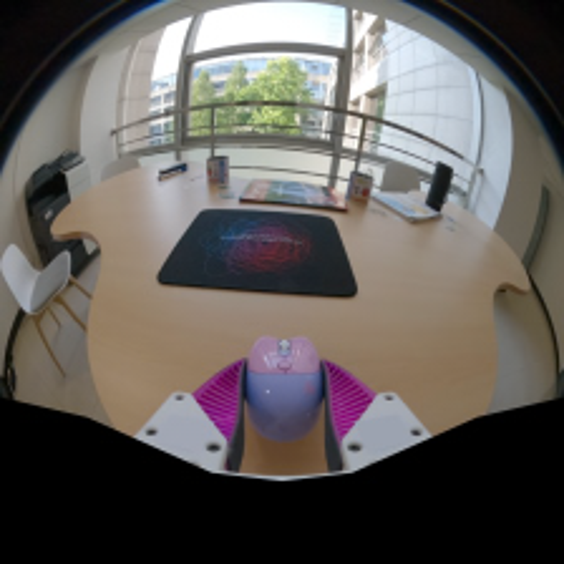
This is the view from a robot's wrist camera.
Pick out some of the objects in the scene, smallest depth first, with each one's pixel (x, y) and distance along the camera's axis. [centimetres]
- black mouse pad: [285, 253]; 36.1 cm
- colorful box: [361, 185]; 55.1 cm
- colorful box: [217, 169]; 60.2 cm
- open book: [409, 207]; 61.9 cm
- white chair: [122, 164]; 112.5 cm
- white chair: [396, 177]; 129.9 cm

